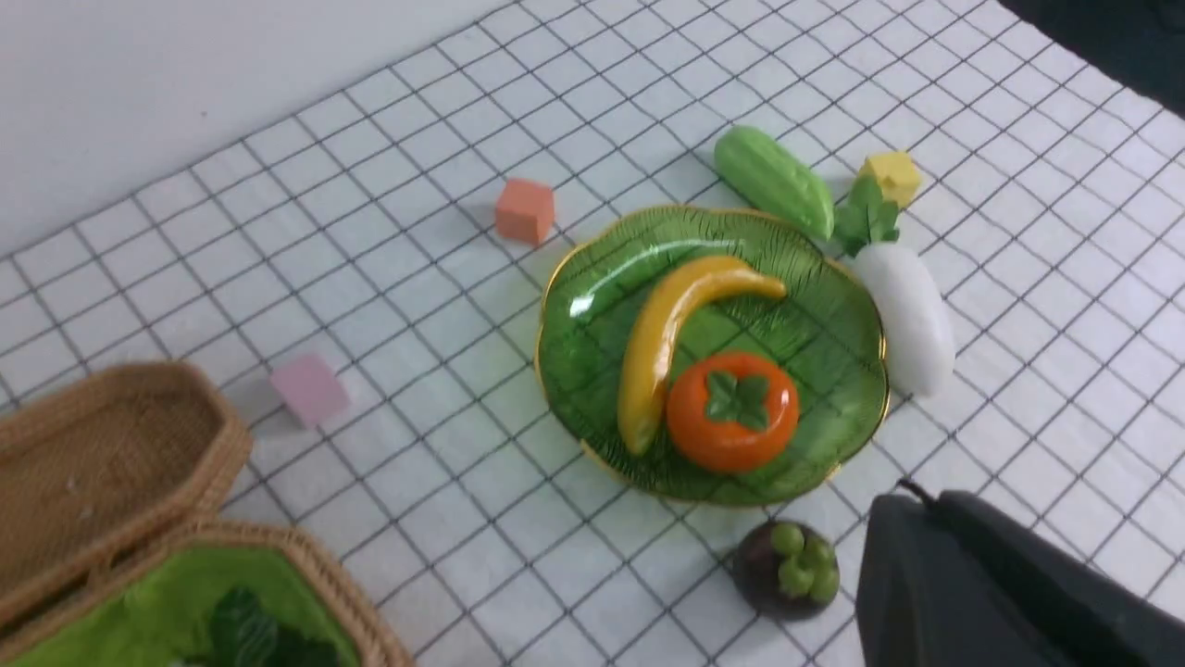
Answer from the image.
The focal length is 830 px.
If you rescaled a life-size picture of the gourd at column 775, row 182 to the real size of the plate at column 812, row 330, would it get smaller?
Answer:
no
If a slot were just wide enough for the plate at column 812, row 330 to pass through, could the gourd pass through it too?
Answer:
yes
